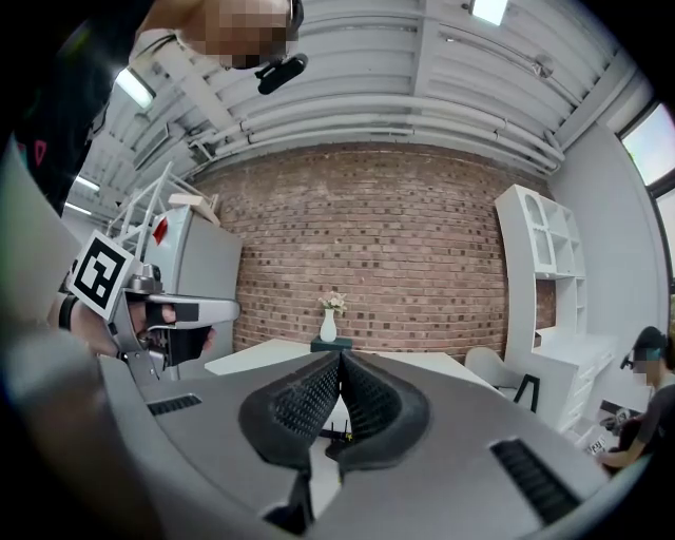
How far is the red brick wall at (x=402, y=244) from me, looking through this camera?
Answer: Approximately 1137mm.
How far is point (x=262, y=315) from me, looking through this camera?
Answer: Approximately 1180mm.
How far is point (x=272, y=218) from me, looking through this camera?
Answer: Approximately 1325mm.
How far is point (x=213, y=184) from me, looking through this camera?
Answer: Approximately 1579mm.
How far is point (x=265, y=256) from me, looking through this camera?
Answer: Approximately 1266mm.
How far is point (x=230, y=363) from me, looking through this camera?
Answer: Approximately 612mm.
